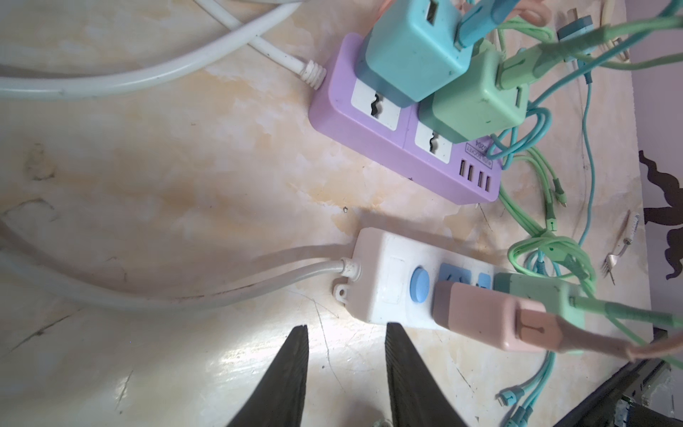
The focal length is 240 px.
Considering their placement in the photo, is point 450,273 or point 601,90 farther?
point 601,90

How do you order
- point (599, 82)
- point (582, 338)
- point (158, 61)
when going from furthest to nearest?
point (599, 82) > point (158, 61) > point (582, 338)

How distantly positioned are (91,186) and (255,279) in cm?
8.3

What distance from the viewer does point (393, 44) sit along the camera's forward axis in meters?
0.109

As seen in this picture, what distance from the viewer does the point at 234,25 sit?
12.9 cm

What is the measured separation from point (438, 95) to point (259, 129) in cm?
10.6

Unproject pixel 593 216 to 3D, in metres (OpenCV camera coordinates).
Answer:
(0.372, 0.020, 0.358)

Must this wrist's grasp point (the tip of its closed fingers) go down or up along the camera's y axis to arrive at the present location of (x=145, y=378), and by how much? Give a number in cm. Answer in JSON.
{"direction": "down", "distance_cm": 2.5}

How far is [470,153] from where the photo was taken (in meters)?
0.180

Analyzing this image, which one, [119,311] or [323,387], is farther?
[323,387]

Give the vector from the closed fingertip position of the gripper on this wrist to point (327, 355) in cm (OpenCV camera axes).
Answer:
(-1.1, 3.9, 5.7)

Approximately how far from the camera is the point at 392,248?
0.468ft

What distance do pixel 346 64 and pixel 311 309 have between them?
13.7 centimetres

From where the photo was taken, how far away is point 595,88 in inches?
15.44

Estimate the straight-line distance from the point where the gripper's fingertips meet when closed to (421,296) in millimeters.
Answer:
71

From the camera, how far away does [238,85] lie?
135mm

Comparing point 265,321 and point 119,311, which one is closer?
point 119,311

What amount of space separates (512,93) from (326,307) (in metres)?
0.157

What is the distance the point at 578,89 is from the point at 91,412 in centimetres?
57.5

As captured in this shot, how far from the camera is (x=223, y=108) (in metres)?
0.131

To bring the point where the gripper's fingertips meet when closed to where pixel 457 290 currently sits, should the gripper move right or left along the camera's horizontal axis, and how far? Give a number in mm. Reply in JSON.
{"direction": "right", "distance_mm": 67}

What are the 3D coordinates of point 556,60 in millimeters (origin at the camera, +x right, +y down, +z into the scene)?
(90, -57, 102)

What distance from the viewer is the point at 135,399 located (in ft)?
0.355

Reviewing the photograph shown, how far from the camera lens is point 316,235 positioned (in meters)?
0.152

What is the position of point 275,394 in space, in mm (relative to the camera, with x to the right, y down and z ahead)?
(-18, 46, 61)

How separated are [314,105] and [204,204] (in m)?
0.081

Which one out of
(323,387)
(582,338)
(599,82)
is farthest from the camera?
(599,82)
